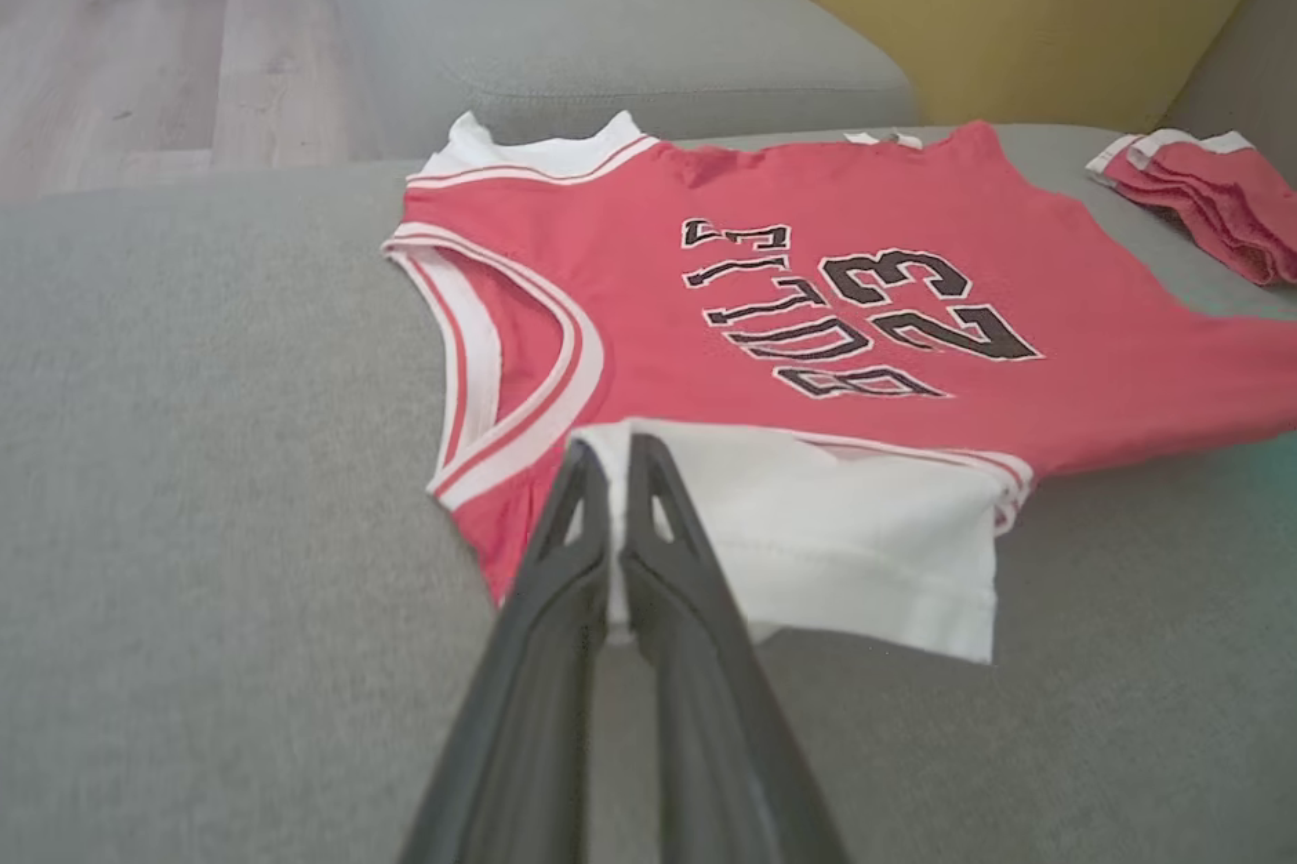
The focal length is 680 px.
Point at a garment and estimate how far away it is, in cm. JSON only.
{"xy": [882, 334], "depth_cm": 31.5}
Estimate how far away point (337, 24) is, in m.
1.55
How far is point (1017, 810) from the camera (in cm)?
19.8
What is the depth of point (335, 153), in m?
1.12
